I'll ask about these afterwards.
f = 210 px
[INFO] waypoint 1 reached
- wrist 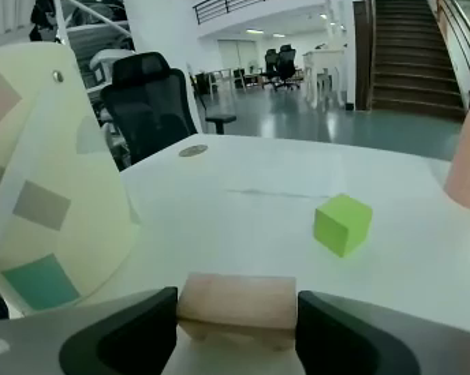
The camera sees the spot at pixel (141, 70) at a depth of 105.8 cm.
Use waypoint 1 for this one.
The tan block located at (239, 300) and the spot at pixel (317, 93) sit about 282.2 cm from each other.
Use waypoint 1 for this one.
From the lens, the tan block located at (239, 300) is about 8.8 cm away.
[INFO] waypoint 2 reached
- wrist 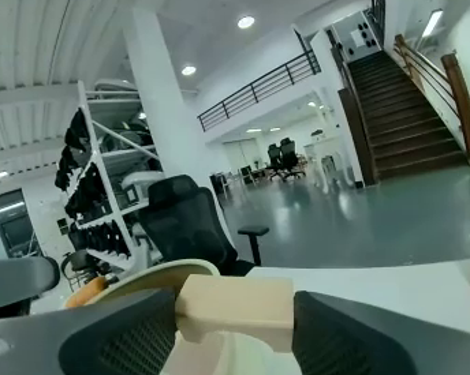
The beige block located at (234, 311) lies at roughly 8.6 cm from the camera.
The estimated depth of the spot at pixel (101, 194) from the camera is 127.9 cm.
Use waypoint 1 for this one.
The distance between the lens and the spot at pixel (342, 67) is 213.2 cm.
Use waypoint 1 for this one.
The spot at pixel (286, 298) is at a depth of 8.6 cm.
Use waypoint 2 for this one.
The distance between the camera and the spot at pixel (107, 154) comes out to 129.1 cm.
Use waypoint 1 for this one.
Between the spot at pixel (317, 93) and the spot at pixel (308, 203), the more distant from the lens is the spot at pixel (317, 93).
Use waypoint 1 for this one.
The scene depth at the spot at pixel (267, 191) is 22.2 cm.
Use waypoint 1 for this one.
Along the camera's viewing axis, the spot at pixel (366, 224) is 12.7 cm out.
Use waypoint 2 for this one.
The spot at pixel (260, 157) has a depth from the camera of 678.3 cm.
